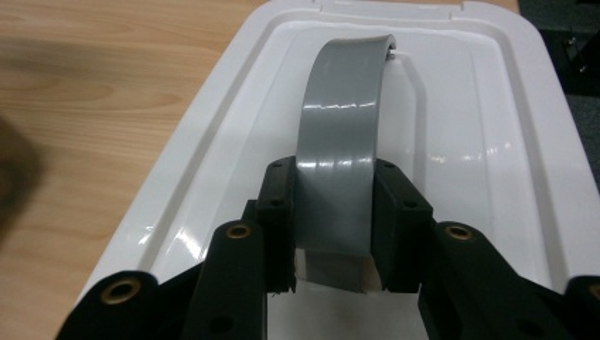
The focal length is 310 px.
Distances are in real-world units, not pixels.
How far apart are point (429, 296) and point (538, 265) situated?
0.102 metres

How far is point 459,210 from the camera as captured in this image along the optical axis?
0.151m

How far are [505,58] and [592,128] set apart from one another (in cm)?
103.9

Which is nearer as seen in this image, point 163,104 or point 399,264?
point 399,264

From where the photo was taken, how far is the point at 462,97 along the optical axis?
0.192 meters

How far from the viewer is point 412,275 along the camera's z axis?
79 mm

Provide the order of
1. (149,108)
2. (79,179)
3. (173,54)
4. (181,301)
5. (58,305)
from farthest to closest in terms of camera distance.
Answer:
(173,54), (149,108), (79,179), (58,305), (181,301)

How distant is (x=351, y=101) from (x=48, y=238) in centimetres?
16.7

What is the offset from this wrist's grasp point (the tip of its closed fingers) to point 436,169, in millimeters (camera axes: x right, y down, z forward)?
(66, -7, 55)

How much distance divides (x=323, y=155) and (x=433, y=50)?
0.545 feet

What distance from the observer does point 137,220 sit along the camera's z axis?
5.96 inches

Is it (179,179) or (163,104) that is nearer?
(179,179)

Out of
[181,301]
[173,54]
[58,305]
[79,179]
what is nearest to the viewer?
[181,301]

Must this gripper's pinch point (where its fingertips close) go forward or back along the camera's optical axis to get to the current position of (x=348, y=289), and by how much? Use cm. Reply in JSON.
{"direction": "forward", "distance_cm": 1.8}

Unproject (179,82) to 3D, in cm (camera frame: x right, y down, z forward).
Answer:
(-8.2, -5.9, 20.8)

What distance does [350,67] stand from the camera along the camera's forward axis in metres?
0.115

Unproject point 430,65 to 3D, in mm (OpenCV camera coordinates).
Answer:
(88, -70, 206)

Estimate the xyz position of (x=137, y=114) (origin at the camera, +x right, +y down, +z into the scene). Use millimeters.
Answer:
(-103, -36, 196)

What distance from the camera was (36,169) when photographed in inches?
7.03

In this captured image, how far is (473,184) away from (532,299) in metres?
0.121

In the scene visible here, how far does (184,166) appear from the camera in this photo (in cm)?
16.9

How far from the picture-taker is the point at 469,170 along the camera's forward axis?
16.6 centimetres

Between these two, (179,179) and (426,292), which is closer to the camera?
(426,292)

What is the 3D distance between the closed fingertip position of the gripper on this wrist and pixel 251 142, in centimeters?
8.2

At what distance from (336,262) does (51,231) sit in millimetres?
150

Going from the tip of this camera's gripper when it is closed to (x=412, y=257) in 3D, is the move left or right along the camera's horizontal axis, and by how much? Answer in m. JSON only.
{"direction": "right", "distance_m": 0.020}

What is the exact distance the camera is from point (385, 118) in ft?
0.610
